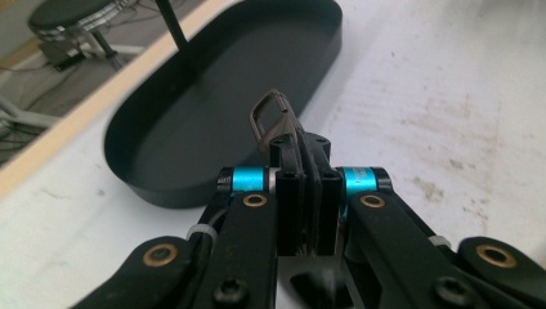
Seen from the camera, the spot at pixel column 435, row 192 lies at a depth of 19 centimeters.
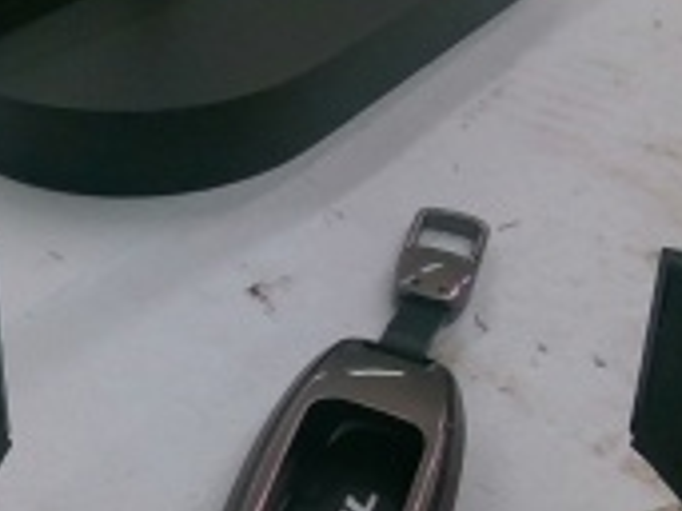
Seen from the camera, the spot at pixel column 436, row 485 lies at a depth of 17 centimeters.
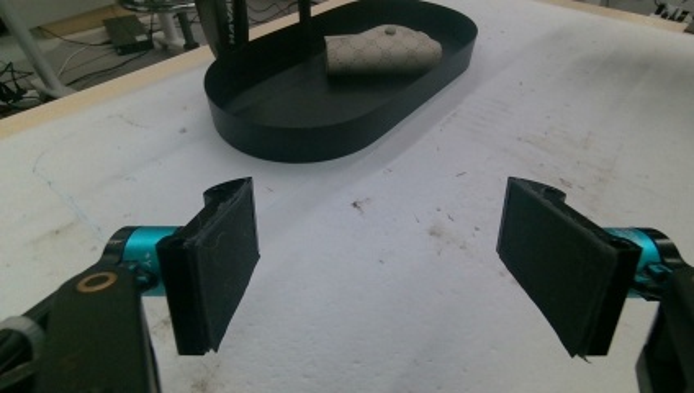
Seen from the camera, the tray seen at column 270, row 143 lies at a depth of 24 centimeters.
